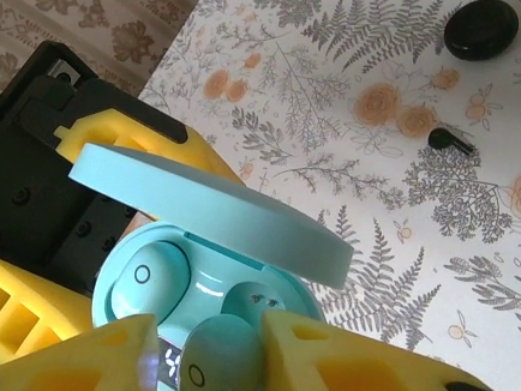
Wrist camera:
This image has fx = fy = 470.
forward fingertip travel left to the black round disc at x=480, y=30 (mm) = 278
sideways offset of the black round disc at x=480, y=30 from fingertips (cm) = right 20.4
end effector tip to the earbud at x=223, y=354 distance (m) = 0.013
